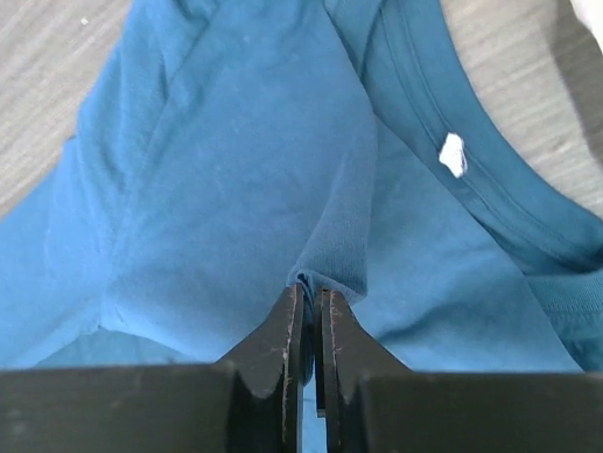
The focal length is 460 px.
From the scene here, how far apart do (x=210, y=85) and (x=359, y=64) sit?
0.08 metres

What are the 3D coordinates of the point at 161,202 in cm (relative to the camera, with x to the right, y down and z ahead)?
(-8.2, -1.4, 27.3)

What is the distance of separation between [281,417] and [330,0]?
198 mm

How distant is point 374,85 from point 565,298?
0.13 meters

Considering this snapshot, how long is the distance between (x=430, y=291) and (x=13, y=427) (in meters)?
0.21

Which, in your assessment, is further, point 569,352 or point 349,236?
point 569,352

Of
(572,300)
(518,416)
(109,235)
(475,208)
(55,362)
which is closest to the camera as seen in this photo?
(518,416)

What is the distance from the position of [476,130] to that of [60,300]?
30.0 centimetres

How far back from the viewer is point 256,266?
0.25 meters

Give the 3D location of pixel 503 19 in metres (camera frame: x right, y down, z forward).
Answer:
(0.090, -0.092, 0.201)

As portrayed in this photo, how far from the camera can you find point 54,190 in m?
0.32

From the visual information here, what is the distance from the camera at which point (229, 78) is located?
0.800ft

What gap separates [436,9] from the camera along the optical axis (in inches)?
8.07

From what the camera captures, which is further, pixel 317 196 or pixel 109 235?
pixel 109 235

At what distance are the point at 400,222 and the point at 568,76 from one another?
0.323ft

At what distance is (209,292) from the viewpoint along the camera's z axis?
26.6 cm

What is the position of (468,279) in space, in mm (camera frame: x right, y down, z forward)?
(82, 26, 218)

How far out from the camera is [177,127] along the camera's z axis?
260 millimetres

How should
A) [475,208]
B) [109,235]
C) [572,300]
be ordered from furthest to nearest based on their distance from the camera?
[109,235], [475,208], [572,300]

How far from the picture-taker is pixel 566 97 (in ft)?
0.65

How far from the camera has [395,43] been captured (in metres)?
0.21

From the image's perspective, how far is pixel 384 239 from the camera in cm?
23.4
